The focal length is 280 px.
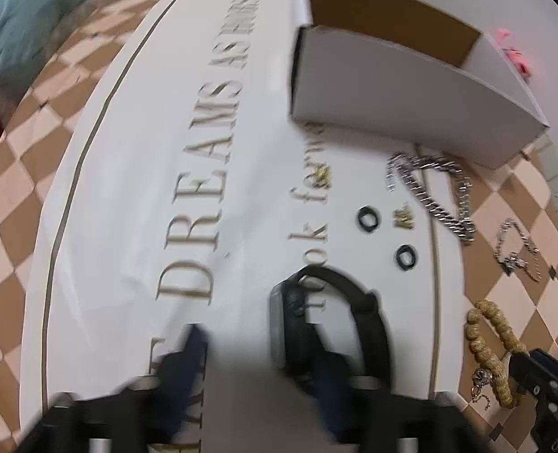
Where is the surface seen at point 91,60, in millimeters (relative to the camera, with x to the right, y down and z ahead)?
(-174, -172, 187)

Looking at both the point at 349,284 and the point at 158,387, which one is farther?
the point at 349,284

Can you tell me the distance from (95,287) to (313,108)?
6.33 inches

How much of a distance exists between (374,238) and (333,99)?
0.08 meters

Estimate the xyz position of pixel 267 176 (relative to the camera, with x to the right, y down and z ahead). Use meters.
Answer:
(-0.006, -0.028, 0.151)

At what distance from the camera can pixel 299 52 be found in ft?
0.38

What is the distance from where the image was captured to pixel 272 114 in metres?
0.17

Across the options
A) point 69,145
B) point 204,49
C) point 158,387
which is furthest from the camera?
point 204,49

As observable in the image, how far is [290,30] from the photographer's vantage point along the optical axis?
0.21 meters

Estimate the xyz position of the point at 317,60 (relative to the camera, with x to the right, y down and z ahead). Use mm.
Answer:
(21, -84, 121)

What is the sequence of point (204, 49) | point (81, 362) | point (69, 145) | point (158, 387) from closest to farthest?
point (158, 387), point (81, 362), point (69, 145), point (204, 49)

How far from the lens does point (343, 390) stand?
0.07 metres

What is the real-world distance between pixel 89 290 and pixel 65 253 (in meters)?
0.03

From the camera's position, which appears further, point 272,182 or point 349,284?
point 272,182

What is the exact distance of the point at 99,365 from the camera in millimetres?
106

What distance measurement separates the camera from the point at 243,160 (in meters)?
0.15

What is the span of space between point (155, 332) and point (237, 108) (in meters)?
0.14

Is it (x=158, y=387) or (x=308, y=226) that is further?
(x=308, y=226)

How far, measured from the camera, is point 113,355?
0.11 m

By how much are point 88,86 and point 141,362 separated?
0.728 feet

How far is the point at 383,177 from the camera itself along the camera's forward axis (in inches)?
6.25

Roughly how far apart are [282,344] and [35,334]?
0.14 m

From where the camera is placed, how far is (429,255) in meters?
0.14
